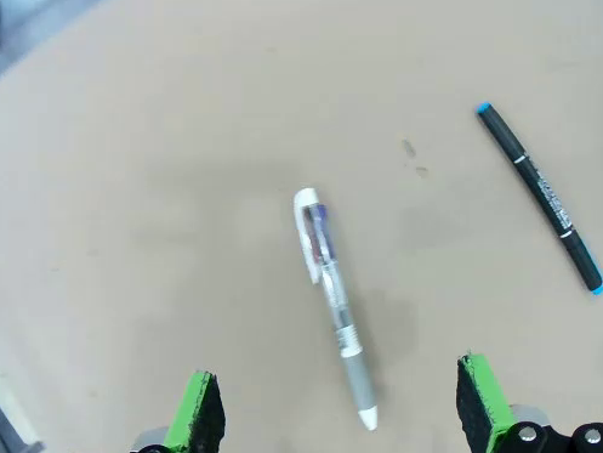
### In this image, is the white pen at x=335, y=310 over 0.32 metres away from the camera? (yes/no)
No.

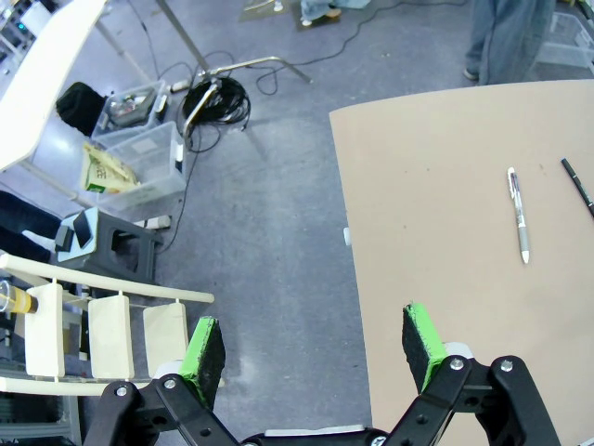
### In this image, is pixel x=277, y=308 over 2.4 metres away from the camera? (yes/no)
No.

